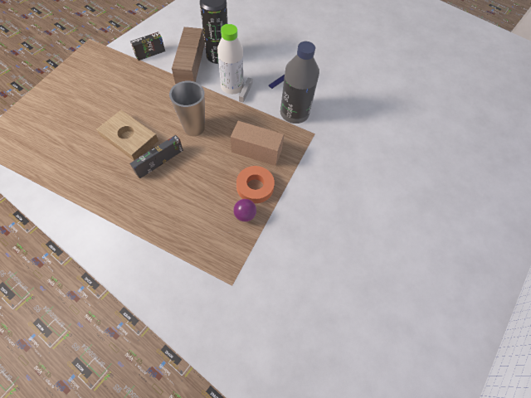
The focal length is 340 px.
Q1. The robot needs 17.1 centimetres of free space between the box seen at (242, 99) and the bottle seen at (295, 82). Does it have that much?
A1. nope

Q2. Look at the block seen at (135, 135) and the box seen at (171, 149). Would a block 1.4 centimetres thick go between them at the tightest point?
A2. yep

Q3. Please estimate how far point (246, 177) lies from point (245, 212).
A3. ~8.1 centimetres

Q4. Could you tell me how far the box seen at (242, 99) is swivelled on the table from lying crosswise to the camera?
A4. ~72 deg

